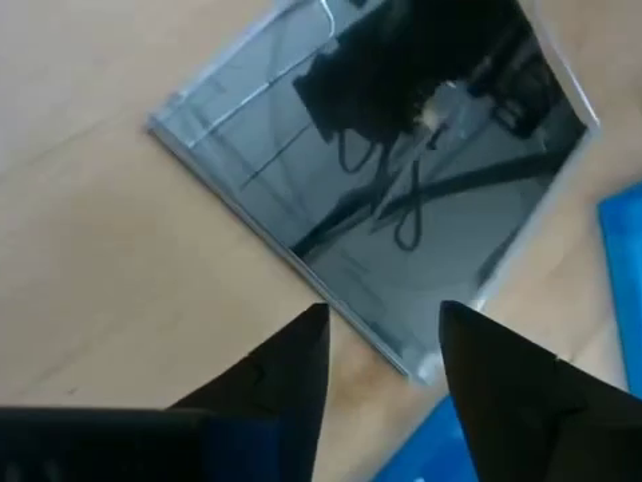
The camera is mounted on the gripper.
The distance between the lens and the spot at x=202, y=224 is 13.5 centimetres.
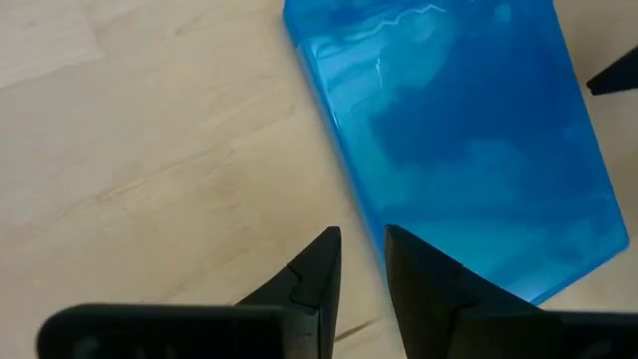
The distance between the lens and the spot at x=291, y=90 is 14.8 centimetres.
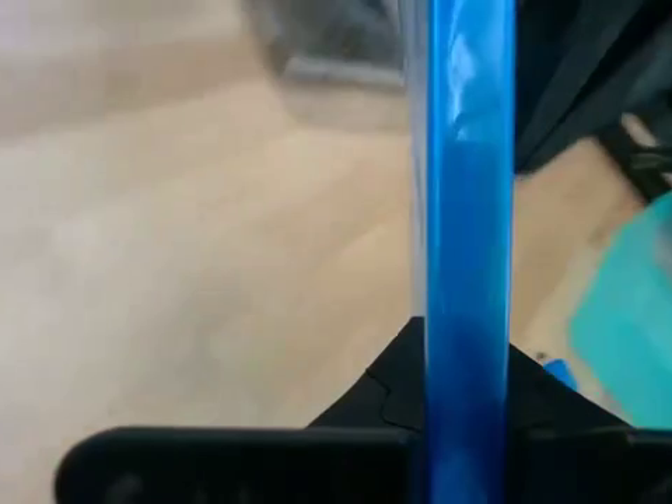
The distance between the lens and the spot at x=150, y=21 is 33.3 centimetres.
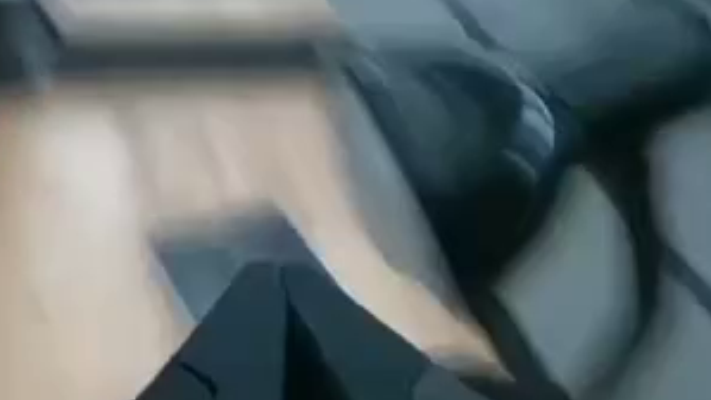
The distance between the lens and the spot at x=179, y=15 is 82.1 centimetres.
